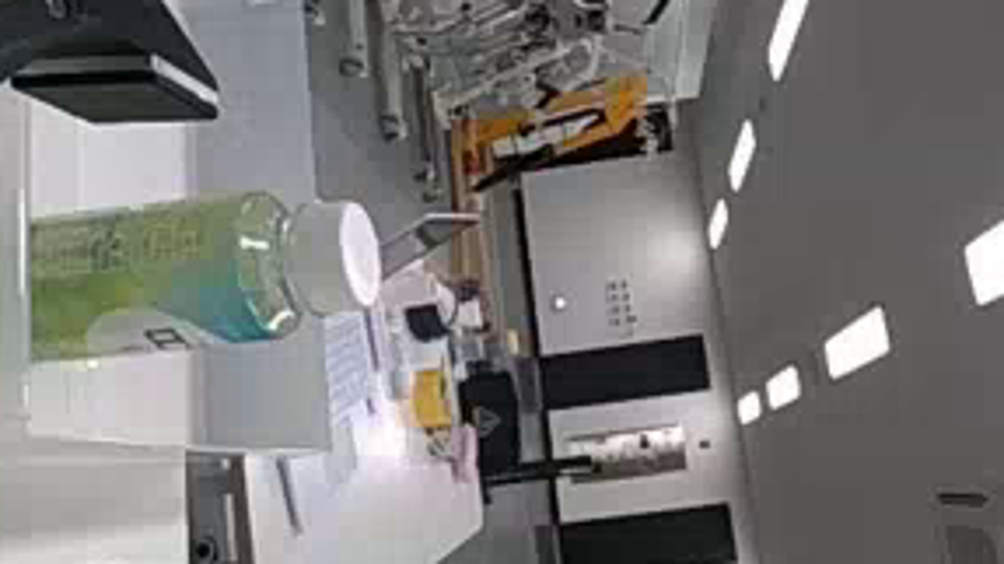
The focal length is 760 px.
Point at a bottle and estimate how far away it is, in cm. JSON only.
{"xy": [201, 271], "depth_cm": 26.5}
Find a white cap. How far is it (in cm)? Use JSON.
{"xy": [334, 264], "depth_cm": 27.8}
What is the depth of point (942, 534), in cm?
394.5
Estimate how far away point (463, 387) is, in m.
1.842
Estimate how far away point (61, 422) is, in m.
0.377
